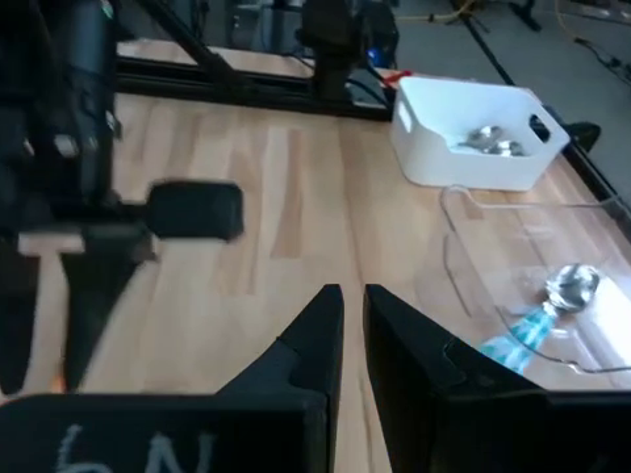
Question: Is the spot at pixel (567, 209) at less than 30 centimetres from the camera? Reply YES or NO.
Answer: NO

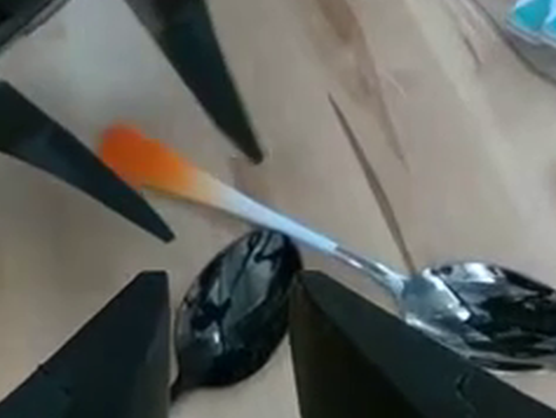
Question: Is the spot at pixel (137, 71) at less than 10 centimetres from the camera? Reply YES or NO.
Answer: NO

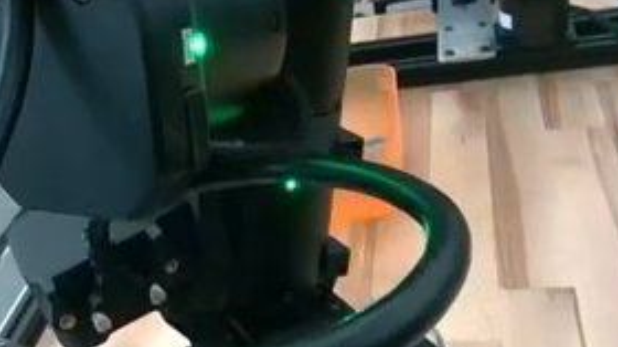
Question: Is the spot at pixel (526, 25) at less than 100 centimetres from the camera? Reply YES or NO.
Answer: YES

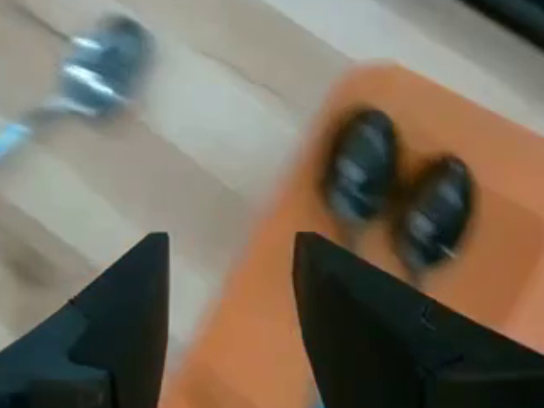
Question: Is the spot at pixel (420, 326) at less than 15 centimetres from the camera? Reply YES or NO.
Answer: YES

